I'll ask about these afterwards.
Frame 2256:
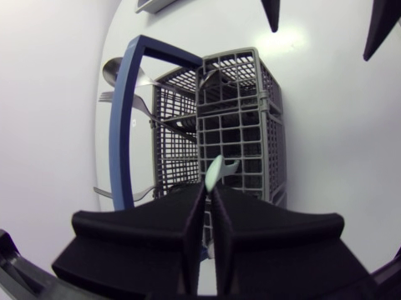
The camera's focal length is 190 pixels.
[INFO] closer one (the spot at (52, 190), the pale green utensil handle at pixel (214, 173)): pale green utensil handle at pixel (214, 173)
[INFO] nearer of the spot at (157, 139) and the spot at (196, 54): spot at (157, 139)
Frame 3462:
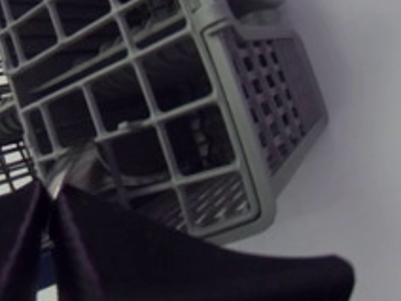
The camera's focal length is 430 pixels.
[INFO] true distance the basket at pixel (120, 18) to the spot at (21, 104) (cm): 4.8
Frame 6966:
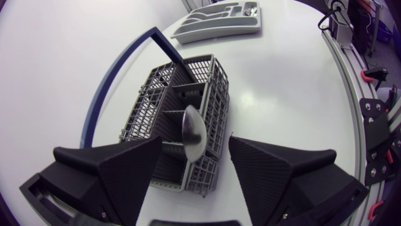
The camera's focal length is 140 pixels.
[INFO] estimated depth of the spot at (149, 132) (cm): 19.7
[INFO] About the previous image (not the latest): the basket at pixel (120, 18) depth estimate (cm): 10.8
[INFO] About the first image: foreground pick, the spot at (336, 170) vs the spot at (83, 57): spot at (336, 170)
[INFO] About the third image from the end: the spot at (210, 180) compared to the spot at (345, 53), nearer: spot at (210, 180)
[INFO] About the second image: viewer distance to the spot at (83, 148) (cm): 12.1
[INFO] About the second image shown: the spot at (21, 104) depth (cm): 13.0
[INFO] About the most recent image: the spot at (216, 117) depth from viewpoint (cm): 22.5
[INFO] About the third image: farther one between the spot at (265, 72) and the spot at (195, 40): spot at (195, 40)
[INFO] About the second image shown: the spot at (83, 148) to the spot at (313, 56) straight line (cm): 13.2
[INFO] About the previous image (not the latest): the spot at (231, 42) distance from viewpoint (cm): 10.9
